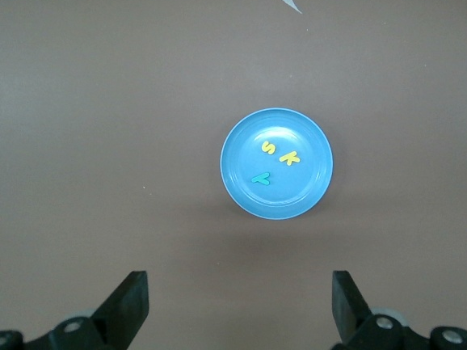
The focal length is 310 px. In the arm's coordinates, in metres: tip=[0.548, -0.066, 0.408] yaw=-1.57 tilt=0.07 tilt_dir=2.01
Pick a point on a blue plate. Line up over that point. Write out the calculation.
Blue plate: at (275, 153)
Going straight down, the gripper lands at: (270, 167)
Error right in the image ≈ 0.010 m
Error up in the image ≈ 0.024 m
Image right, in the arm's axes = (cos(yaw), sin(yaw)) = (cos(-1.57), sin(-1.57)) = (0.001, -1.000)
Image up, in the arm's axes = (-sin(yaw), cos(yaw)) = (1.000, 0.001)
Move = error right * image right + error up * image up = 0.010 * (0.001, -1.000) + 0.024 * (1.000, 0.001) = (0.024, -0.010) m
New position = tip + move = (0.548, -0.066) + (0.024, -0.010) = (0.572, -0.076) m
Length of the move = sqrt(0.024^2 + (-0.010)^2) = 0.026 m
Lined up to begin with (within 0.02 m)? 0.026 >= 0.02, so no
